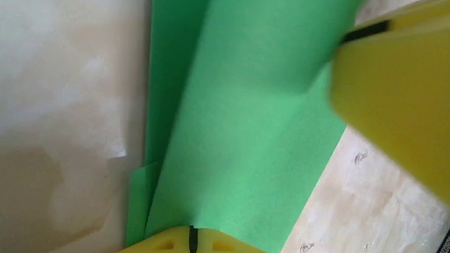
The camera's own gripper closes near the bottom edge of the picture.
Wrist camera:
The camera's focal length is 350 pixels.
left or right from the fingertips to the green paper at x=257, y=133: right
